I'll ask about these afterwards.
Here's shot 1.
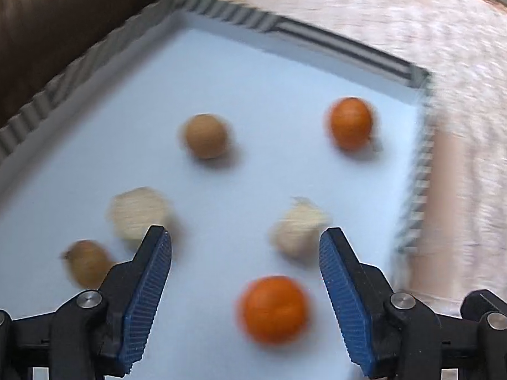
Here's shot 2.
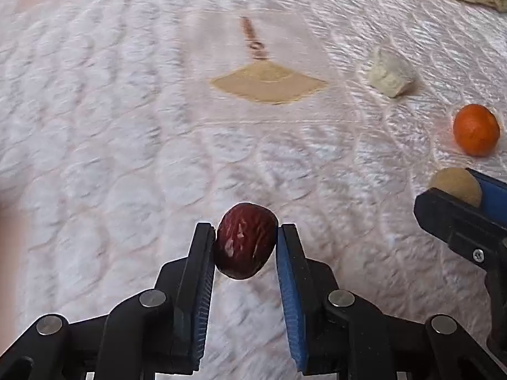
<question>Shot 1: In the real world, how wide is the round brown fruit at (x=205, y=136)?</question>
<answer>2.6 cm</answer>
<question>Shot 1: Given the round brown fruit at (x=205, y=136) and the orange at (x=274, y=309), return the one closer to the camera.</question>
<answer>the orange</answer>
